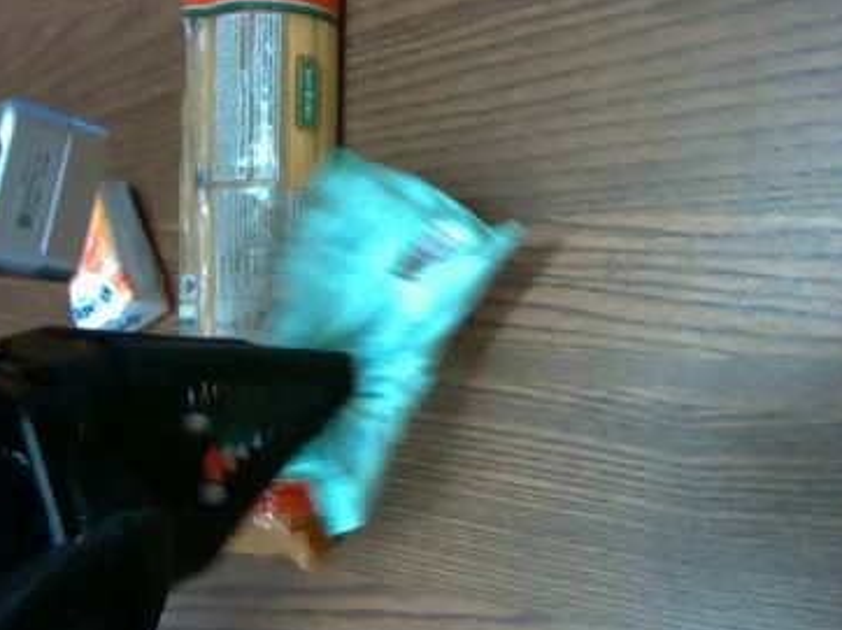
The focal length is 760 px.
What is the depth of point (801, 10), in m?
0.279
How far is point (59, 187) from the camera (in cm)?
18.9
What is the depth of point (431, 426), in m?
0.332
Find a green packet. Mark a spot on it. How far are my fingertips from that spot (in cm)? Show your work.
Where the fingertips would meet: at (524, 557), depth ~ 9.5 cm
Green packet: at (389, 259), depth ~ 27.7 cm
Ahead = object depth - fingertip depth = 27.7 - 9.5 = 18.2 cm
Right of the fingertips ~ -5.0 cm
Down from the fingertips ~ -4.3 cm
Straight-line distance = sqrt(ahead**2 + right**2 + down**2) = sqrt(18.2**2 + (-5.0)**2 + (-4.3)**2) = 19.4 cm
